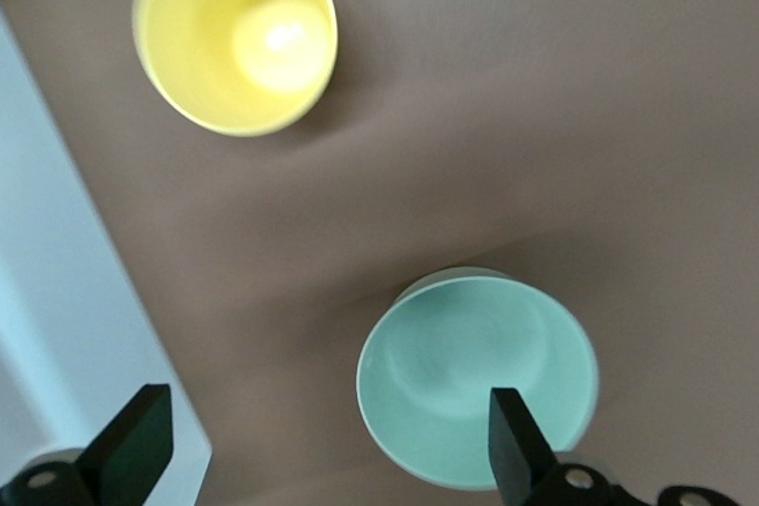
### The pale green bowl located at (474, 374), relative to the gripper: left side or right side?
right

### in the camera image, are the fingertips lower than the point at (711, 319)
yes

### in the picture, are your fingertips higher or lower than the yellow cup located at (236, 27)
lower

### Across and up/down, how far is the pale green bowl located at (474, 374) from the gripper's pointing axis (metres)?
right: 0.075 m, then down: 0.062 m

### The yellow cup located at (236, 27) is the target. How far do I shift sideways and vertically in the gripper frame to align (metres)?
left: 0.057 m, then up: 0.137 m

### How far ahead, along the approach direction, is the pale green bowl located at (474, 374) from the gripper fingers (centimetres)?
approx. 15.6 cm

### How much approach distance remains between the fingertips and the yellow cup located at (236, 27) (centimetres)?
approx. 12.3 cm

